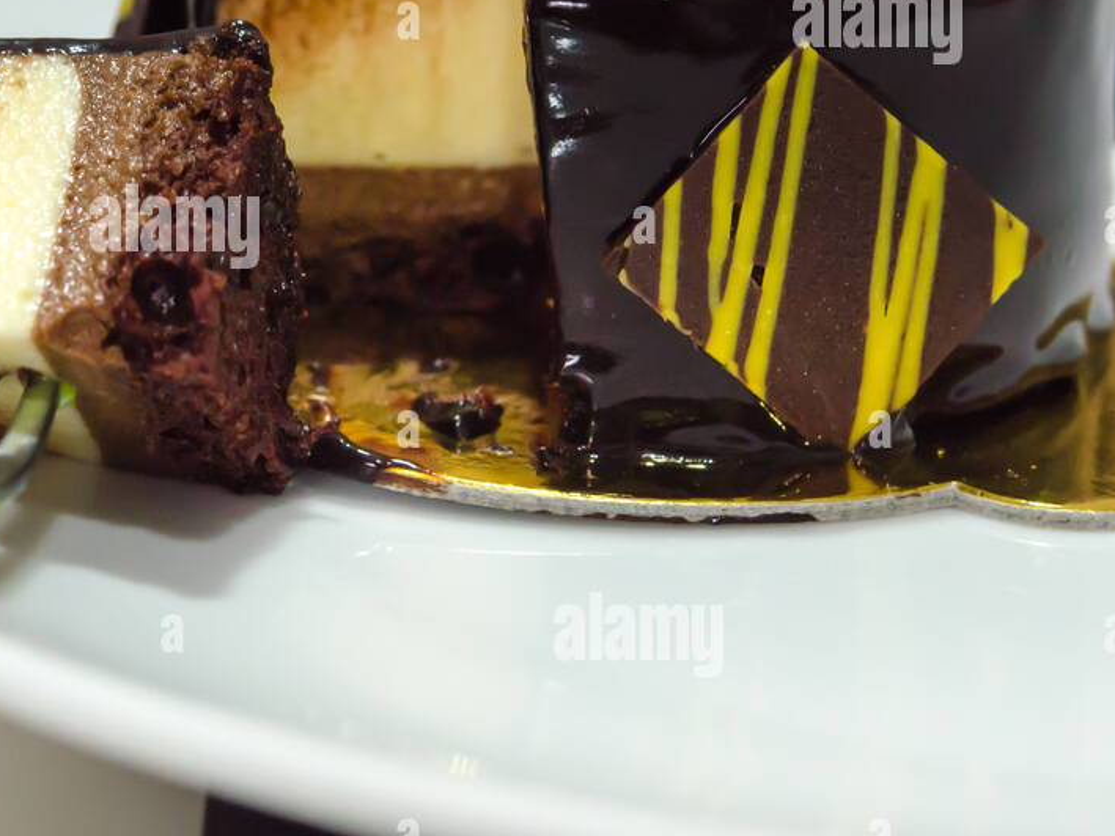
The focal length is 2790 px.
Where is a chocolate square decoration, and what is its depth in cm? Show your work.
Pixel: (823, 250)
Endpoints: (639, 209), (994, 299)
Apparent span = sqrt((994 - 639)**2 + (299 - 209)**2) = 366 px
Actual span ~ 3.3 cm
Depth = focal length * actual span / apparent span = 2790 * 3.3 / 366 = 25.2 cm
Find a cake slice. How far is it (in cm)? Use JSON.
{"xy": [30, 238], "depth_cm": 22.7}
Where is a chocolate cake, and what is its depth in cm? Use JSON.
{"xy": [684, 84], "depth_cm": 24.4}
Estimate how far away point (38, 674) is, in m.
0.203
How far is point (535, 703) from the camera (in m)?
0.216
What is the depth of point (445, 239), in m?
0.281
